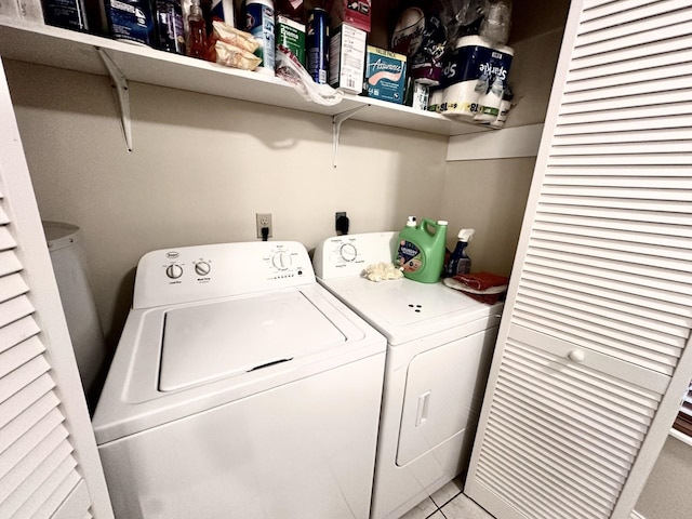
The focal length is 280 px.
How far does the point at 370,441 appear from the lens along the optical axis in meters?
1.08

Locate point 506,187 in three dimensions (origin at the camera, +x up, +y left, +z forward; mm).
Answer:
(414, -925, 1642)

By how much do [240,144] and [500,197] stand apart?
146cm

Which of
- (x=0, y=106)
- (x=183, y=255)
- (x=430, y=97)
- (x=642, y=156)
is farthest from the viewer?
(x=430, y=97)

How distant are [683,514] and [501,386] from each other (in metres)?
0.80

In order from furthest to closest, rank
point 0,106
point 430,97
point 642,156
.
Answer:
1. point 430,97
2. point 642,156
3. point 0,106

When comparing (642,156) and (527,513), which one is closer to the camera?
(642,156)

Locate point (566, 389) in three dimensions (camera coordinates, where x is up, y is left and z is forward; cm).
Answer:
(-49, -83, 108)

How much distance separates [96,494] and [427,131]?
208cm

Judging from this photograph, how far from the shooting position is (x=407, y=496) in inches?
52.1

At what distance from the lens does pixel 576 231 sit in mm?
981

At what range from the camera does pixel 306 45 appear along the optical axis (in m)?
1.13

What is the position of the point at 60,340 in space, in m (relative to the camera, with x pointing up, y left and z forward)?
(-0.14, 0.48, 0.48)

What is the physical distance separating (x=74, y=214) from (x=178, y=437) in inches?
38.7

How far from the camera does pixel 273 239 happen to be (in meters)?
1.53

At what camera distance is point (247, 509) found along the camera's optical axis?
0.84 metres

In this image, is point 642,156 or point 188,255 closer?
point 642,156

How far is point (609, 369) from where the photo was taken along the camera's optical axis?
3.17ft

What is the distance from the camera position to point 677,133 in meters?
0.79

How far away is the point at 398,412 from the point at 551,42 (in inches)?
74.0

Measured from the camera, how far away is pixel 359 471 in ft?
3.61

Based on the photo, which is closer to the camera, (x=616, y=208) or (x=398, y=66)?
(x=616, y=208)

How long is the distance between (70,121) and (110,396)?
1.00 meters
